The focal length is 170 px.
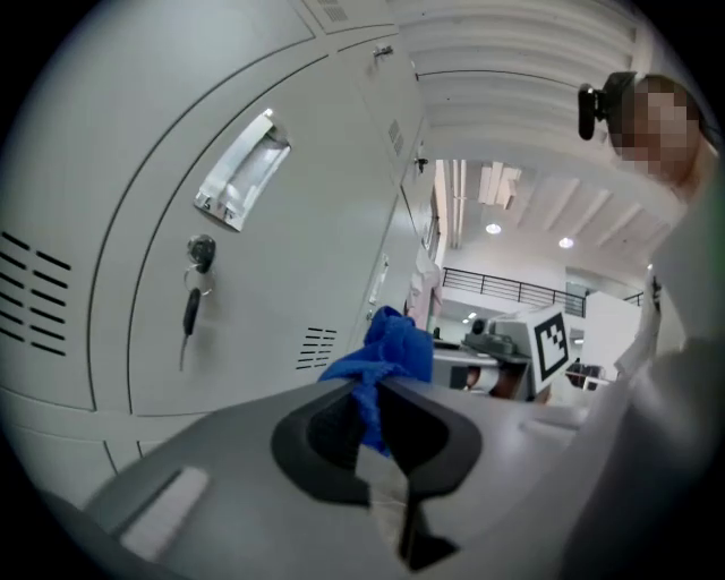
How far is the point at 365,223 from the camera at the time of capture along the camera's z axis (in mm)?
274

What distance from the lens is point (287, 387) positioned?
0.191 metres

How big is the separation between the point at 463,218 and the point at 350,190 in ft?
20.737

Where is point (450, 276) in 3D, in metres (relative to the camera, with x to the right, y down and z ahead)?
(3.219, -0.491, 6.106)

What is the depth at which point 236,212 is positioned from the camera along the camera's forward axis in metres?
0.109

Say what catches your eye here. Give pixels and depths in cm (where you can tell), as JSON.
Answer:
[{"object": "cloth", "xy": [387, 351]}, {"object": "locker door", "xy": [261, 282], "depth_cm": 14.4}]

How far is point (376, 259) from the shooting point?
1.094 ft

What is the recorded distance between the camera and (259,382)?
0.156m

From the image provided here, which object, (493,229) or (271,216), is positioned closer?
(271,216)

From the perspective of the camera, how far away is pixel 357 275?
0.286m

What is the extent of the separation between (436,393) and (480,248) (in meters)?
7.137

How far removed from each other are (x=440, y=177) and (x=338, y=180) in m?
4.692

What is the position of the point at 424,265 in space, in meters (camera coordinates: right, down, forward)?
(0.443, -0.183, 1.247)

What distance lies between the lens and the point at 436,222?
5.224m

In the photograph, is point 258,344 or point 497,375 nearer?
point 497,375

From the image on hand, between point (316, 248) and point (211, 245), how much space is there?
12.4 cm

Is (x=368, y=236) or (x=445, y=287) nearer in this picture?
(x=368, y=236)

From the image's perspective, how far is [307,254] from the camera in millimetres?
185
